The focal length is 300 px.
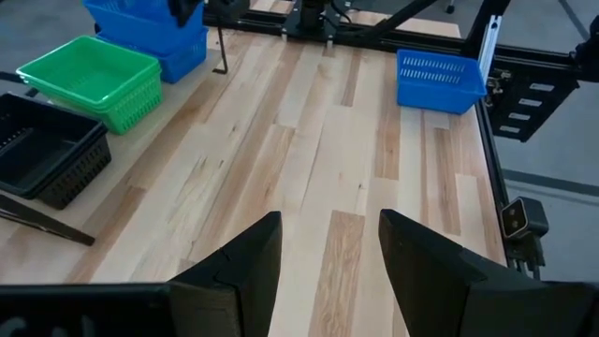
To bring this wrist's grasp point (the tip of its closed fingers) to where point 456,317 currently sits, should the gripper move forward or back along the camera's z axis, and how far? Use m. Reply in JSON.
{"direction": "back", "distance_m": 0.047}

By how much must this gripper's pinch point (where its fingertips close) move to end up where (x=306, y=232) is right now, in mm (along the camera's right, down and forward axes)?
(-5, 62, 295)

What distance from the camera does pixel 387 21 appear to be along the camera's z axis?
666 mm

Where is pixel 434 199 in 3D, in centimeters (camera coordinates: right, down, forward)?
(19.6, 4.2, 44.7)

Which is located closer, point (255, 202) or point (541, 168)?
point (255, 202)

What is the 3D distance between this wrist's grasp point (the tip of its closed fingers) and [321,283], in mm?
281

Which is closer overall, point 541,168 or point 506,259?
point 506,259

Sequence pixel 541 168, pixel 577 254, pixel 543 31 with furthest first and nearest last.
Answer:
1. pixel 543 31
2. pixel 541 168
3. pixel 577 254

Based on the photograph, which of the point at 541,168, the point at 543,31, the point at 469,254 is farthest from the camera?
the point at 543,31

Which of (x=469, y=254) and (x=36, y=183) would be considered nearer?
(x=469, y=254)

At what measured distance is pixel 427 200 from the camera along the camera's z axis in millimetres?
446

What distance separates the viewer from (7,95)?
37.9cm

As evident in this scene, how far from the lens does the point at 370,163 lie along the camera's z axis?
0.486m

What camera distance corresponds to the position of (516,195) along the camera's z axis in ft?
5.177

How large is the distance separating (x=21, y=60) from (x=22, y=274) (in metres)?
2.484

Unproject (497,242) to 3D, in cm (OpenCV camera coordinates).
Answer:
(26.5, 9.7, 40.8)

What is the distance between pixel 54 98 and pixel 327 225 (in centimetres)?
41.3

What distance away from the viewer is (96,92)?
47.8 cm

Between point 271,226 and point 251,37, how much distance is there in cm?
71.3

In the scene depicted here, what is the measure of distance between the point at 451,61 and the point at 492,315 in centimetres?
64.8

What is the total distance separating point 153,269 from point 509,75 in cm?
80.2

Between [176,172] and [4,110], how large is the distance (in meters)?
0.219

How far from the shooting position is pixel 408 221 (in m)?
0.094

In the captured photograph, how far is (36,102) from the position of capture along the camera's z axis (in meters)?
0.375

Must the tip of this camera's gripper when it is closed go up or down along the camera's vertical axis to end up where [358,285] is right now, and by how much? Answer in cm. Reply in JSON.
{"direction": "down", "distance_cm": 11.8}

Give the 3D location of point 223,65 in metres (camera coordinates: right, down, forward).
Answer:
(-0.166, -0.221, 0.633)

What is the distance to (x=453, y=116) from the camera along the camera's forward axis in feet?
1.859
